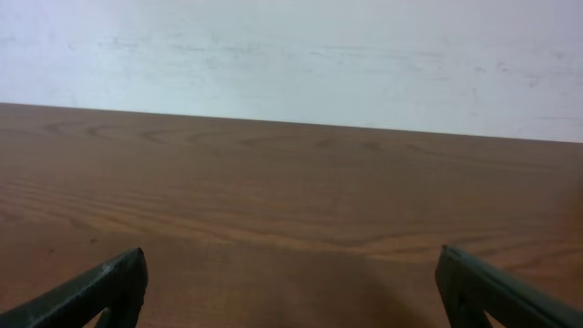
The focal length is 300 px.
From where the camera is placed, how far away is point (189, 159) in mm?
470

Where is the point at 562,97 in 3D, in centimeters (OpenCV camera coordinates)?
(49.0, -11.8, 52.5)

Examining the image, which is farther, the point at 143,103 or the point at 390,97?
the point at 143,103

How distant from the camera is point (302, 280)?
285 mm

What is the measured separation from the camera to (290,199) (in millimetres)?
390

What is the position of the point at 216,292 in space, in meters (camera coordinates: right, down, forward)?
(-0.067, 0.120, 0.270)

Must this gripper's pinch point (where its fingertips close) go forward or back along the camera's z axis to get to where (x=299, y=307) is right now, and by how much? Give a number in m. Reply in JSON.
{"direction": "forward", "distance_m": 0.166}

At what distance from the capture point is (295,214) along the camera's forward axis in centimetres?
36.7

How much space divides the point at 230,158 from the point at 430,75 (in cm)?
38.7

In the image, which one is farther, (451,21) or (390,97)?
(390,97)

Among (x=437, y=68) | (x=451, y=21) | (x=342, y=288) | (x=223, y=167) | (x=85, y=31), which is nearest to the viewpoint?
(x=342, y=288)

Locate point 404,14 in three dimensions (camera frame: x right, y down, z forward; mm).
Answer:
(194, -248, 491)

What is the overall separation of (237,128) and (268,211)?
0.831 feet

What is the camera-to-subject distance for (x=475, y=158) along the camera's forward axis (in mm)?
504

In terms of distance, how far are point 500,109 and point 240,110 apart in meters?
0.50

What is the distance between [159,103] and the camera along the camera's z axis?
63.2 centimetres

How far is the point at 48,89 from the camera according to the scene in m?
0.65

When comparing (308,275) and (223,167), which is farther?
(223,167)

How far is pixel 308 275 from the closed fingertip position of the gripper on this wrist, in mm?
211

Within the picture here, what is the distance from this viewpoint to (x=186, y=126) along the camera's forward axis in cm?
58.1

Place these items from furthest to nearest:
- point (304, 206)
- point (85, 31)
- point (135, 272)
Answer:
1. point (85, 31)
2. point (304, 206)
3. point (135, 272)

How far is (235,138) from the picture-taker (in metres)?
0.54

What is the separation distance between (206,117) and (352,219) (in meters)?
0.40

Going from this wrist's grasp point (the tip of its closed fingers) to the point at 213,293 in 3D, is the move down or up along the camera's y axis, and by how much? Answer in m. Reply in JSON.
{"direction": "down", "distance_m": 0.085}

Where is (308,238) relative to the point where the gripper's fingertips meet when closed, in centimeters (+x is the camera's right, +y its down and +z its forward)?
(2.2, 5.0, 23.8)

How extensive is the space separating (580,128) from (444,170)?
0.32 m

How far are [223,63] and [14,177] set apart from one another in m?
0.37
